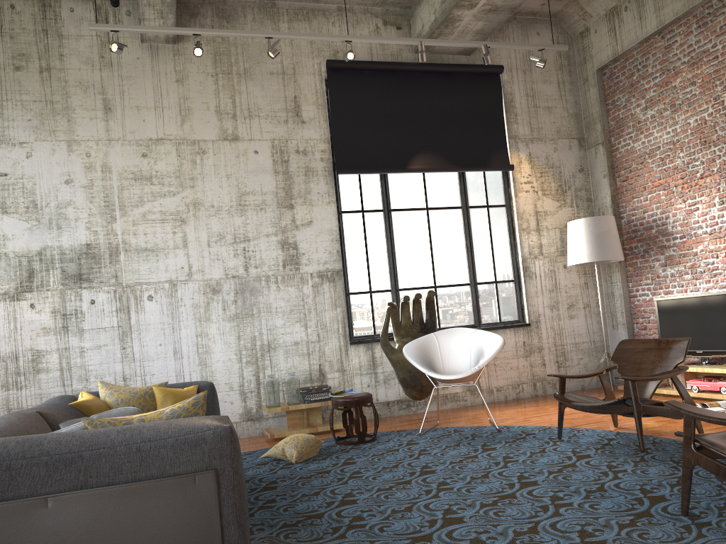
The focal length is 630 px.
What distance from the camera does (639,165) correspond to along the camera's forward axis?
814 cm

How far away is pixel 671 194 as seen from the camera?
25.1 feet

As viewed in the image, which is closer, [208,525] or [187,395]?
[208,525]

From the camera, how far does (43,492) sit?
7.10 ft

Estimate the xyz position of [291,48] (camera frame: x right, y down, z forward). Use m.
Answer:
(-0.89, -3.03, 7.81)

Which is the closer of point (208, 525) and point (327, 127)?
point (208, 525)

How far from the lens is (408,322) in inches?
295

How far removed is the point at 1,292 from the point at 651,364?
21.2 feet

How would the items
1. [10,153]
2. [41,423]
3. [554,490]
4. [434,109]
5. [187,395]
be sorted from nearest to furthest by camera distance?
1. [41,423]
2. [554,490]
3. [187,395]
4. [10,153]
5. [434,109]

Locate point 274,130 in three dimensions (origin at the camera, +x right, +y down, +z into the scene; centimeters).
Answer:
(-108, -197, 766)

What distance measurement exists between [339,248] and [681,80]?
14.8ft

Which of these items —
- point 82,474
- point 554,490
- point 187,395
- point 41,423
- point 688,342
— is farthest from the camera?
point 688,342

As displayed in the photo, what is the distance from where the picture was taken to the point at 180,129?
734 centimetres

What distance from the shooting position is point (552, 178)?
875 centimetres

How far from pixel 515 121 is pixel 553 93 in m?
0.77

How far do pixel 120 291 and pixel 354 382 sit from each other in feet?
9.54

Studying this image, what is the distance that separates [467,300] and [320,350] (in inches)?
83.4

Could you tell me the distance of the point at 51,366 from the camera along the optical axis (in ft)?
22.1

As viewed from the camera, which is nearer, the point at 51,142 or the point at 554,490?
the point at 554,490

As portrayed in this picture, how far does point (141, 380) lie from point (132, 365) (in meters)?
0.18

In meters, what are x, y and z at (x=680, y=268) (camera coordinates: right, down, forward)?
(3.85, -0.29, 7.61)

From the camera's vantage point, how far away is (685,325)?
7187 millimetres

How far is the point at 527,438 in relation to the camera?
18.4 ft
